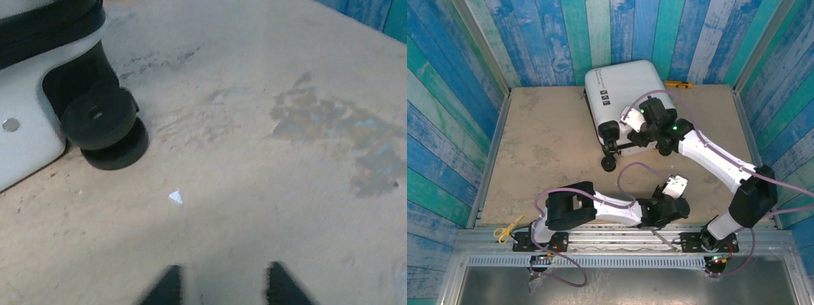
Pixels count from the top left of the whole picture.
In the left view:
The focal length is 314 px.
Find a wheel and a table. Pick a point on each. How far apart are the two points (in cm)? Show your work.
Wheel: at (103, 122), depth: about 23.4 cm
Table: at (310, 180), depth: about 24.6 cm
Gap in the image plane: about 16.4 cm
Depth gap = 24.6 - 23.4 = 1.2 cm
Straight-line distance = sqrt(gap in the image plane^2 + depth gap^2) = sqrt(16.4^2 + 1.2^2) = 16.4 cm
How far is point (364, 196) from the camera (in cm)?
23.4
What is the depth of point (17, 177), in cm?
24.8
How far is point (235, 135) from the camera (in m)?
0.284
